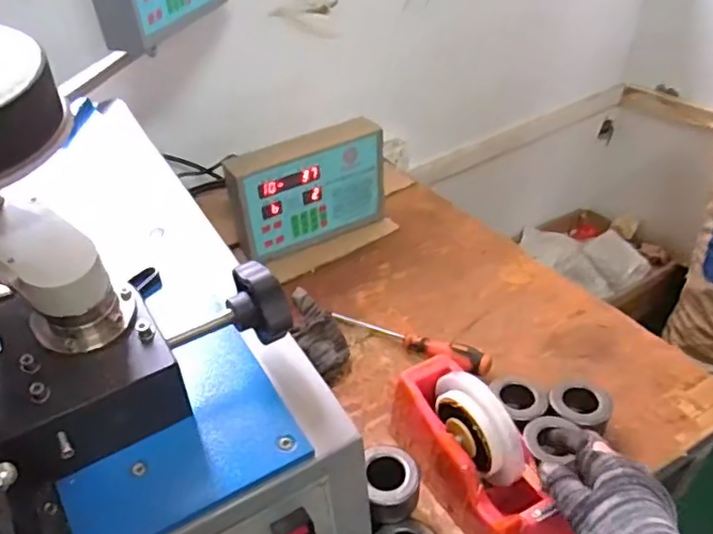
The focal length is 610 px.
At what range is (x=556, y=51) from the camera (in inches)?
57.19

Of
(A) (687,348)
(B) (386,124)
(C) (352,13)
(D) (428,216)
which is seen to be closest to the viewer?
(D) (428,216)

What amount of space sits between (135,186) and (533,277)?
52.8cm

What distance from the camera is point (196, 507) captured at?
40.0 centimetres

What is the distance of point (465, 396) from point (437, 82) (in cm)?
87.6

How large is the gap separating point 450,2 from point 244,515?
107.3 cm

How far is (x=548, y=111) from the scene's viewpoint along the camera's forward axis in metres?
1.54

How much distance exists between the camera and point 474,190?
1545 mm

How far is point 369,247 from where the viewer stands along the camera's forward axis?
0.91 m

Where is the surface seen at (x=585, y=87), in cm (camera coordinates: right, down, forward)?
(54.0, -42.6, 155.3)

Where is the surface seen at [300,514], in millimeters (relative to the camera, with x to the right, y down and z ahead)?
(-42, 187, 441)

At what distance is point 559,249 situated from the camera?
63.92 inches

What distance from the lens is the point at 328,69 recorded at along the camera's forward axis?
3.588 ft

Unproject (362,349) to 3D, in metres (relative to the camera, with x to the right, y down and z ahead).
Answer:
(0.006, 0.105, 0.758)

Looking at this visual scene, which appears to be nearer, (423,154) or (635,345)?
(635,345)

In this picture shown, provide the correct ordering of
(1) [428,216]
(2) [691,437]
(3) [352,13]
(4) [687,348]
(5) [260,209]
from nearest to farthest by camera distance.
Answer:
(2) [691,437]
(5) [260,209]
(1) [428,216]
(3) [352,13]
(4) [687,348]

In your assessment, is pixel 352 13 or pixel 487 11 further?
pixel 487 11

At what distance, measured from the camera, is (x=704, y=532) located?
1.35m

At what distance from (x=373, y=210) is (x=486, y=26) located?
57.7 cm

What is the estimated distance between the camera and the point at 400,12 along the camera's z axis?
113.7 cm

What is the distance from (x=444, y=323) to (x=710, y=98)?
102.2 centimetres

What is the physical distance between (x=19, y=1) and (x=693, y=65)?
53.53 inches

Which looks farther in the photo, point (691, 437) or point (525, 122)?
point (525, 122)
